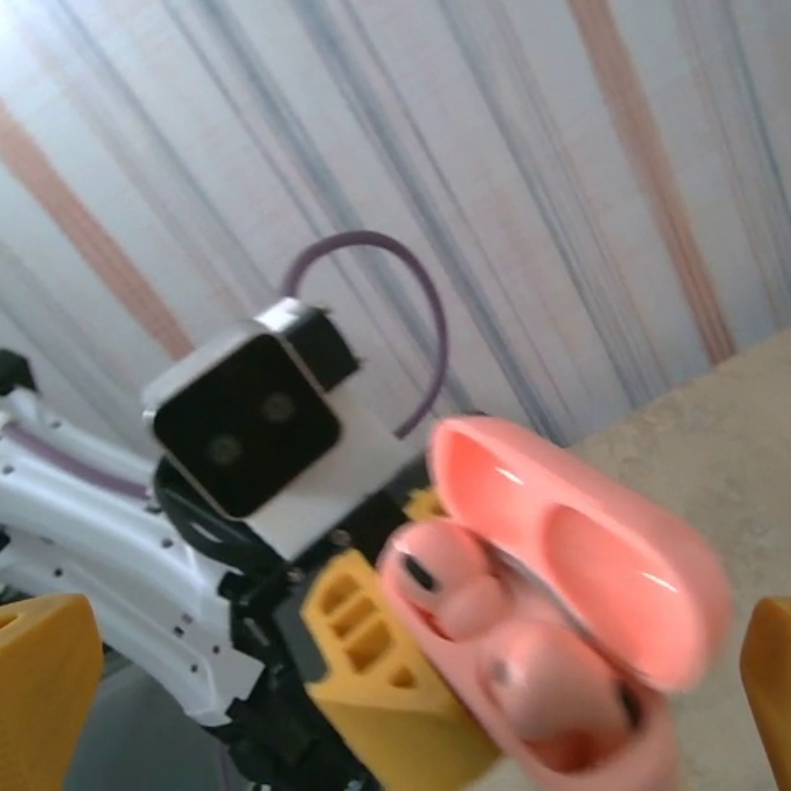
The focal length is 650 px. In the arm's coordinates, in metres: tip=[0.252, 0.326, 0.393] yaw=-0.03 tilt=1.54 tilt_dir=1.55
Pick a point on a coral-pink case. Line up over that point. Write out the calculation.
Coral-pink case: at (613, 567)
Spot straight below the gripper: (454, 671)
Error right in the image ≈ 0.029 m
Error up in the image ≈ 0.000 m
Image right, in the arm's axes = (cos(yaw), sin(yaw)) = (cos(-0.03), sin(-0.03)) = (1.000, -0.030)
Image up, in the arm's axes = (-sin(yaw), cos(yaw)) = (0.030, 1.000)
Move = error right · image right + error up · image up = 0.029 · (1.000, -0.030) + 0.000 · (0.030, 1.000) = (0.029, -0.001) m
Target = tip + move = (0.252, 0.326) + (0.029, -0.001) = (0.281, 0.325) m
Distance to move = √(0.029² + (-0.001)²) = 0.029 m
Already lined up (within 0.02 m)? 0.029 ≥ 0.02, so no
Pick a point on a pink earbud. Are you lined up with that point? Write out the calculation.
Pink earbud: at (445, 580)
Spot straight below the gripper: (454, 671)
Error right in the image ≈ 0.004 m
Error up in the image ≈ 0.011 m
Image right, in the arm's axes = (cos(yaw), sin(yaw)) = (cos(-0.03), sin(-0.03)) = (1.000, -0.030)
Image up, in the arm's axes = (-sin(yaw), cos(yaw)) = (0.030, 1.000)
Move = error right · image right + error up · image up = 0.004 · (1.000, -0.030) + 0.011 · (0.030, 1.000) = (0.004, 0.011) m
Target = tip + move = (0.252, 0.326) + (0.004, 0.011) = (0.256, 0.337) m
Distance to move = √(0.004² + 0.011²) = 0.012 m
Lined up (within 0.02 m)? 0.012 < 0.02, so yes
